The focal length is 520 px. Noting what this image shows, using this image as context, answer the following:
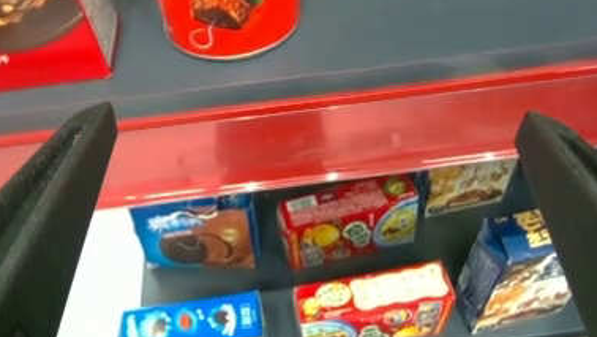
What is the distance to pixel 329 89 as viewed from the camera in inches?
8.49

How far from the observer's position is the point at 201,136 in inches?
8.56

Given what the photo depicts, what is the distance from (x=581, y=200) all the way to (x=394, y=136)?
128mm

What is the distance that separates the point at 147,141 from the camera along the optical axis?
0.714 ft

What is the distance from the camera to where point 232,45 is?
0.222m

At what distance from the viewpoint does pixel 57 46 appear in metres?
0.216

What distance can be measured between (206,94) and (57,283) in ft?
0.455

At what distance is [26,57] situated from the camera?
21.8 centimetres

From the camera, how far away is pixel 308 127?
0.219m

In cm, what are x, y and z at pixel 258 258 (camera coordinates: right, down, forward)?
(-4.3, 9.5, 55.2)

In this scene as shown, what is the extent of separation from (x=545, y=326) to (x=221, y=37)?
452mm

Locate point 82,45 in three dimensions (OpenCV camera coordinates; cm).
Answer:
(-9.3, -5.3, 21.7)

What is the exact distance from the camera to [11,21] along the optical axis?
0.205 metres

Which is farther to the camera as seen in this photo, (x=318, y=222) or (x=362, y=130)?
(x=318, y=222)

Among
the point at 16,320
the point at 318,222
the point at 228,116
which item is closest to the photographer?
the point at 16,320

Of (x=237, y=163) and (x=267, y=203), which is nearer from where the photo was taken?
(x=237, y=163)

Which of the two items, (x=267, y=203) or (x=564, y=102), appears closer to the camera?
(x=564, y=102)

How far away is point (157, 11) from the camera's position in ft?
0.831

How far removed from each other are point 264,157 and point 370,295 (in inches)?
10.98

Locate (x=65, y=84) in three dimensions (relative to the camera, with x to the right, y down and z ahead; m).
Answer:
(-0.106, -0.038, 0.230)

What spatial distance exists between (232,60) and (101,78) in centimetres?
6.0

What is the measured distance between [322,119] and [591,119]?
0.389 ft

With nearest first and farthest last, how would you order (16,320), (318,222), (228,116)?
(16,320), (228,116), (318,222)
